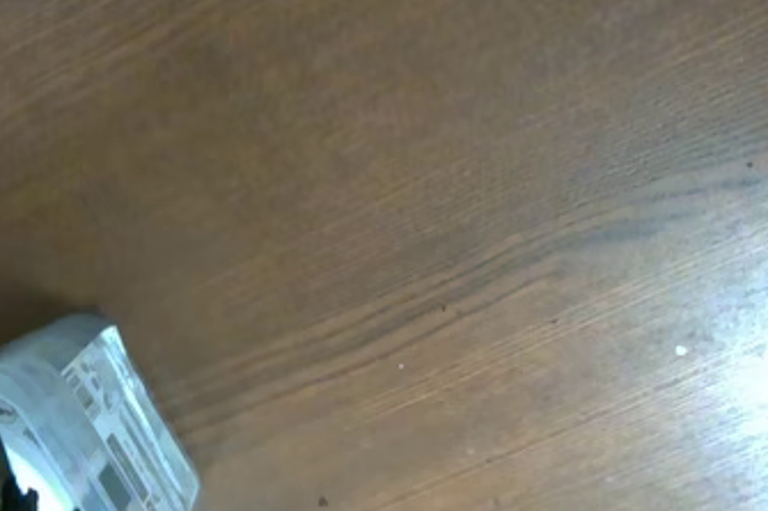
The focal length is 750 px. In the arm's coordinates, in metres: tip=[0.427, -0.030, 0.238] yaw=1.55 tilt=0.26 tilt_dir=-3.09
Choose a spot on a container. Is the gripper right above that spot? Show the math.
Container: at (108, 459)
Going straight down, the gripper lands at: (383, 185)
Error right in the picture ≈ -0.107 m
Error up in the picture ≈ -0.098 m
Picture right, in the arm's axes = (cos(yaw), sin(yaw)) = (cos(1.55), sin(1.55)) = (0.021, 1.000)
Picture up, in the arm's axes = (-sin(yaw), cos(yaw)) = (-1.000, 0.021)
Move = error right × picture right + error up × picture up = -0.107 × (0.021, 1.000) + (-0.098) × (-1.000, 0.021) = (0.096, -0.109) m
New position = tip + move = (0.427, -0.030) + (0.096, -0.109) = (0.523, -0.139) m
Length of the move = √(0.096² + (-0.109)²) = 0.145 m
Lined up (within 0.02 m)? 0.145 ≥ 0.02, so no
